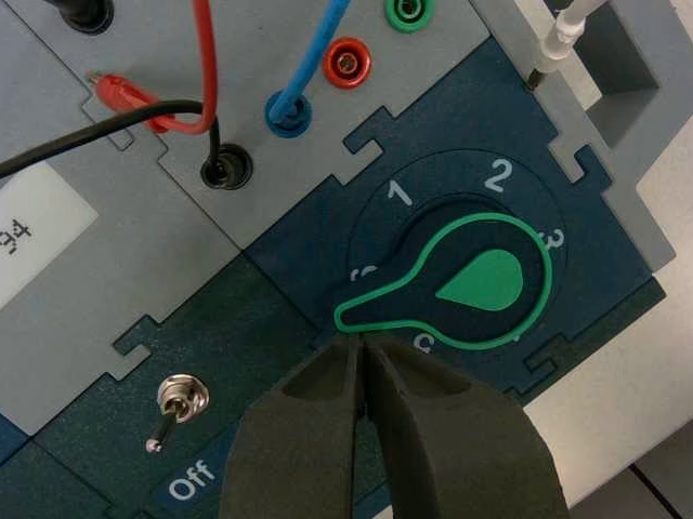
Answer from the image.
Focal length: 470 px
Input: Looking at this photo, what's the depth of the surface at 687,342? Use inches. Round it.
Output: about 11 inches
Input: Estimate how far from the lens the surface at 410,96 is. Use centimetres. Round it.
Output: about 14 centimetres
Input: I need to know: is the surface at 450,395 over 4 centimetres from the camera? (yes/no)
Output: yes
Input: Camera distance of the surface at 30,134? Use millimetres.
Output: about 134 millimetres
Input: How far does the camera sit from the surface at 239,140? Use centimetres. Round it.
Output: about 14 centimetres
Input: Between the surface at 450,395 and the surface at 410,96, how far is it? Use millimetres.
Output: about 93 millimetres
